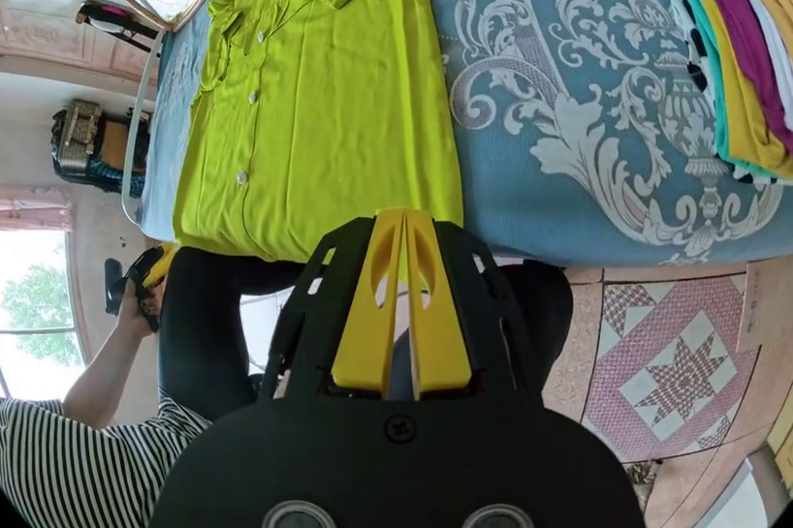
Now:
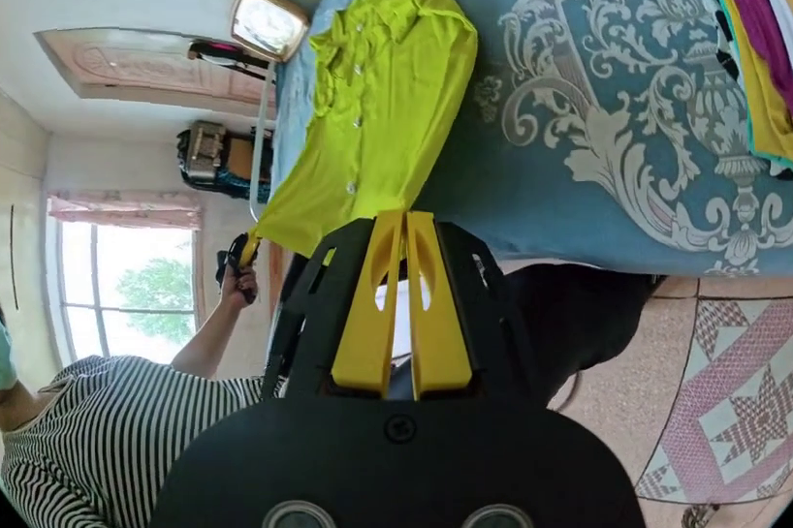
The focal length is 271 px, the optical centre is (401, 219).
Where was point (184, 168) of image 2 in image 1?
[56, 156]
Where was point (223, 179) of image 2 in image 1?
[95, 170]
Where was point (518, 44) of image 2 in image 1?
[471, 19]
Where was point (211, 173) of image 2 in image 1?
[83, 163]
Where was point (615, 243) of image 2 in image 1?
[583, 239]
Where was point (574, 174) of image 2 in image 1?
[542, 165]
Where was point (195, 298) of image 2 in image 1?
[74, 312]
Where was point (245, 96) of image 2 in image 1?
[125, 71]
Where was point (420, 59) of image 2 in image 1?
[343, 26]
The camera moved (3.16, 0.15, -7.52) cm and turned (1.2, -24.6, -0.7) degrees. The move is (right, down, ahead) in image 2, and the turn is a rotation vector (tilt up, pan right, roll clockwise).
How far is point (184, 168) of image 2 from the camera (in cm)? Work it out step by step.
Same point in image 1: (56, 156)
Lens distortion: too large to triangulate
Depth: about 217.0 cm
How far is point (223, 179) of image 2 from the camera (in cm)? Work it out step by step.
Same point in image 1: (95, 170)
Lens distortion: too large to triangulate
Depth: about 246.8 cm
